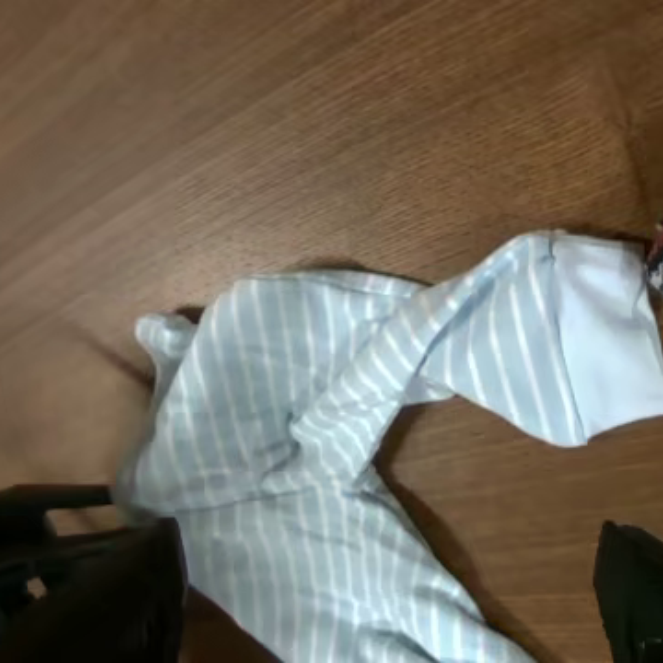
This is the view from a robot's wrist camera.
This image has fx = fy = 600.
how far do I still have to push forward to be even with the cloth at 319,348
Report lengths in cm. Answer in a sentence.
To be level with the cloth at 319,348, the gripper must still advance 16.0 centimeters.

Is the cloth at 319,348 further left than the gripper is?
yep

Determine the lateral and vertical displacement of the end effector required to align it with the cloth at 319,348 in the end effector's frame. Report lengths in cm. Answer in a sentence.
To center the cloth at 319,348 on the tool axis, the gripper moves 3.8 centimeters to the left and 4.4 centimeters down.

